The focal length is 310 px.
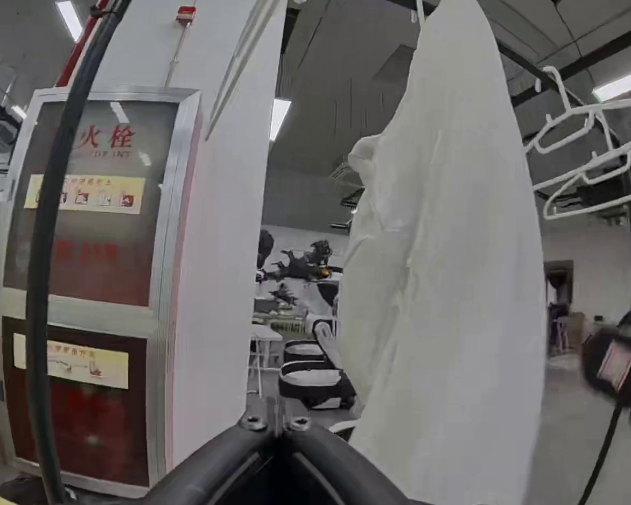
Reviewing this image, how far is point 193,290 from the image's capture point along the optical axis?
41.10 inches

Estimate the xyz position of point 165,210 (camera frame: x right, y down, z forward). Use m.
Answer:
(-0.451, -0.131, 0.845)

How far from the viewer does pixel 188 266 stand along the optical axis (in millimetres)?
1046

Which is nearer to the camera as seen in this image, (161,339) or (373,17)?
(161,339)

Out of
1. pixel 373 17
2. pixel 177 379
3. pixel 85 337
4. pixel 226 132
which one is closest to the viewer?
pixel 85 337

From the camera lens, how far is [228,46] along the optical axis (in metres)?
1.192

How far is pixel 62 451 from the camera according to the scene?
634mm

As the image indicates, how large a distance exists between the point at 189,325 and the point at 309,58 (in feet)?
12.823

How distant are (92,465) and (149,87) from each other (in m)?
1.334

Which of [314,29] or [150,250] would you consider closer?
[150,250]

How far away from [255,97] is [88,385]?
50.78 inches

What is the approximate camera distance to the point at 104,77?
38.58 inches

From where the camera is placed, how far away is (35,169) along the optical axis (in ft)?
2.271

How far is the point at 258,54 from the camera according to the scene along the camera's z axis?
1.249 meters

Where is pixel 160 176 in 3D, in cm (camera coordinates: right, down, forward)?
(-47.3, -24.1, 84.6)

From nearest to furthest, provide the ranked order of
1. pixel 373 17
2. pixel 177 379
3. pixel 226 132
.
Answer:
pixel 177 379
pixel 226 132
pixel 373 17

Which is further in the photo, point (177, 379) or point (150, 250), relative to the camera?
point (177, 379)

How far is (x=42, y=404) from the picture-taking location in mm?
159

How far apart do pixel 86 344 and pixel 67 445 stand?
39.6 centimetres

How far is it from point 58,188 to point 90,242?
2.425ft

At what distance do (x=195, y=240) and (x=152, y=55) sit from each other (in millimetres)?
895

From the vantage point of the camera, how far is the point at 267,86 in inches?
49.09

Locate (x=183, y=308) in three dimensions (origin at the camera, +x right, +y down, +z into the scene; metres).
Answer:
(-0.475, 0.203, 1.022)
